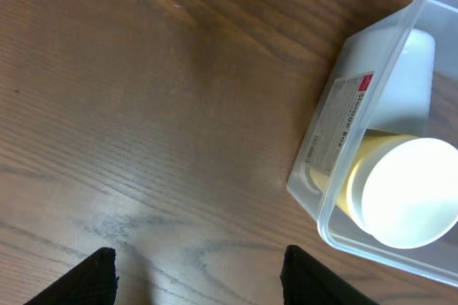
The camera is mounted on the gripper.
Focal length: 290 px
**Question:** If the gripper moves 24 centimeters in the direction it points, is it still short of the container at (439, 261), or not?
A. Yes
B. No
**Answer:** B

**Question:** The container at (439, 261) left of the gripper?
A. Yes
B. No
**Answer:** B

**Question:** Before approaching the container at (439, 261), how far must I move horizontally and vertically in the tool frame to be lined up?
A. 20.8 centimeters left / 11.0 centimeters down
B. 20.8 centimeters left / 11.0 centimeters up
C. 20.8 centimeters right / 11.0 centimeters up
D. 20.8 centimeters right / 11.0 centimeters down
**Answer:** D

